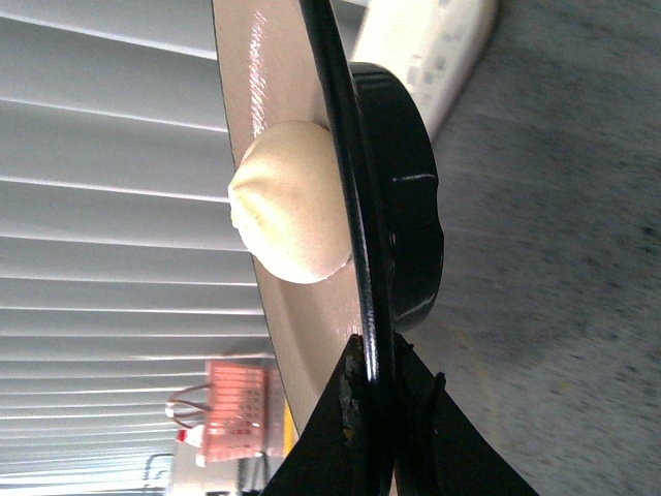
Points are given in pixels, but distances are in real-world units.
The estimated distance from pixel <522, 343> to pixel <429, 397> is 0.171 metres.
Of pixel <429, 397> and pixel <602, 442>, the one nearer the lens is pixel <429, 397>.
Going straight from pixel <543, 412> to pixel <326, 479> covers 0.184 metres.
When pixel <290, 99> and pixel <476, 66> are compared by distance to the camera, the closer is pixel <290, 99>.
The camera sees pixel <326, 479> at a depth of 0.058 metres.
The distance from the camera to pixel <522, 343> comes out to 0.220 metres.
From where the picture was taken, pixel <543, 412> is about 0.201 metres away.
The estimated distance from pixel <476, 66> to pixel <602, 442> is 0.233 metres.
